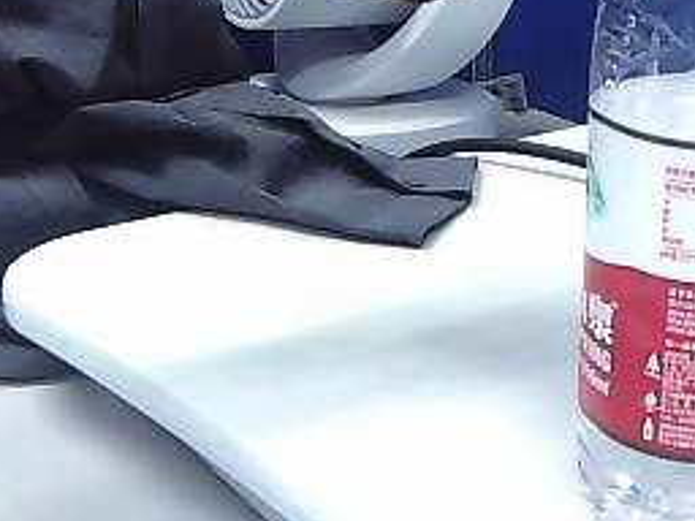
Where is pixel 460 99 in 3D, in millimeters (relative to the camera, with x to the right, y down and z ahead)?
(73, -106, 803)

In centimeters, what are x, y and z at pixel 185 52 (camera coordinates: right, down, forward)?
(-8.8, -11.4, 69.4)

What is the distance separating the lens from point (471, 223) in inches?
23.22

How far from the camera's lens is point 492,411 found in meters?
0.42

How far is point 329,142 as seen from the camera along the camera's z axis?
61.4 cm

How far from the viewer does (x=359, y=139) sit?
731 mm

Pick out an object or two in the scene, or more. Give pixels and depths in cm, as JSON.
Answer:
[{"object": "white fan", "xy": [367, 20], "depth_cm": 76.3}]

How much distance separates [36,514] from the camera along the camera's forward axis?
0.47 m

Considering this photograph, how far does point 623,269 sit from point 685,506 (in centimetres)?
7.0

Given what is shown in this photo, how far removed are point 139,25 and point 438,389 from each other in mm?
307

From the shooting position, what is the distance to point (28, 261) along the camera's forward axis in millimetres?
561

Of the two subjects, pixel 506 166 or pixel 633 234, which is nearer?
pixel 633 234

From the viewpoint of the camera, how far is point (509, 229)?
1.907 feet

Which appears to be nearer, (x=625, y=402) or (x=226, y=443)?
(x=625, y=402)

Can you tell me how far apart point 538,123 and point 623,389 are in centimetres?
62.4

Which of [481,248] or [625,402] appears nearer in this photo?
[625,402]

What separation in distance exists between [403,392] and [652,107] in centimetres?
17.7

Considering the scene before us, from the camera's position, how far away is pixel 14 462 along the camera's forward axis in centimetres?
50.8
